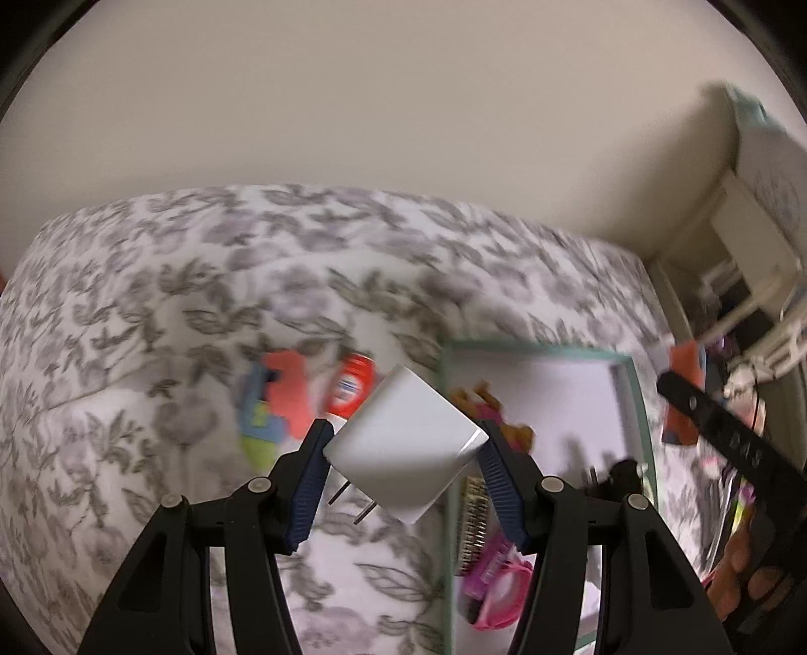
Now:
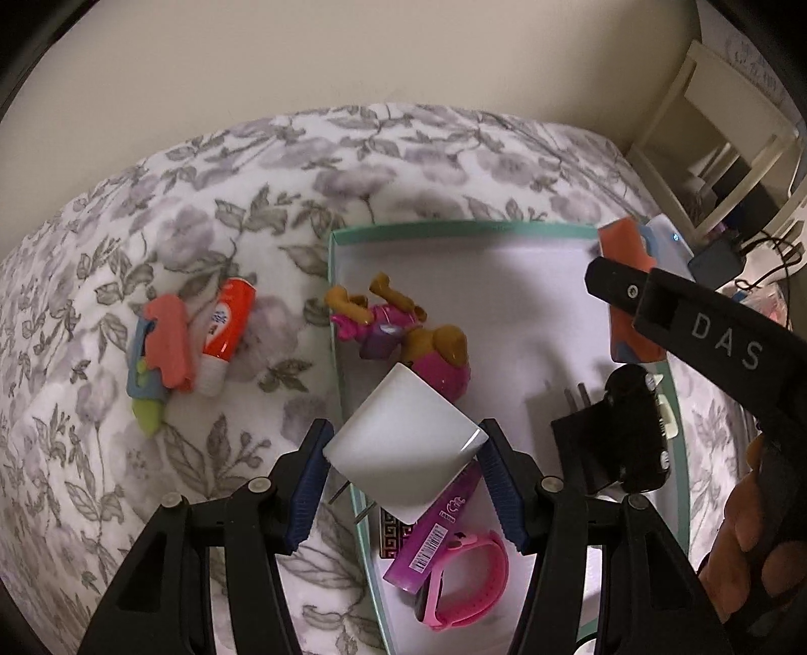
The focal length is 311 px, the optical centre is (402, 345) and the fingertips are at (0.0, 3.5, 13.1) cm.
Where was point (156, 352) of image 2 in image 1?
[280, 401]
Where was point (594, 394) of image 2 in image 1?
[600, 476]
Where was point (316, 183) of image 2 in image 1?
[420, 279]
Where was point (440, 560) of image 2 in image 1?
[497, 577]
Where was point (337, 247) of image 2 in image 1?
[447, 349]
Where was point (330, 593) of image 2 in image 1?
[405, 605]
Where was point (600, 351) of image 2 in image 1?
[607, 445]
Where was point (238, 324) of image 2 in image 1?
[365, 395]
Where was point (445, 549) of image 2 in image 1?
[499, 570]
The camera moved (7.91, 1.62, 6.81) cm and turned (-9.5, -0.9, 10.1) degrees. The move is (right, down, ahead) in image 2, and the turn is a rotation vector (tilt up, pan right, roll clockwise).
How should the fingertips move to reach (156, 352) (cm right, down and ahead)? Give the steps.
In image 1: (280, 401)
Lens distortion: too large to triangulate
Depth by eye ~ 15.6 cm
Right of the camera ~ -16.0 cm
Down from the camera ~ 0.4 cm
From the fingertips = (right, down, depth) - fingertips = (-16.0, 0.4, 15.6) - (0.0, 3.5, 13.1) = (-16.0, -3.1, 2.5) cm
Between the fingers? no
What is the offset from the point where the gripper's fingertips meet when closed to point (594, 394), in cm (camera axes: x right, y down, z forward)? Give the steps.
In image 1: (600, 476)
Lens distortion: too large to triangulate
Depth by eye ~ 18.6 cm
Right of the camera ~ 13.5 cm
Down from the camera ~ 3.4 cm
From the fingertips = (right, down, depth) - fingertips = (13.5, 3.4, 18.6) - (0.0, 3.5, 13.1) = (13.5, -0.1, 5.5) cm
Between the fingers? no
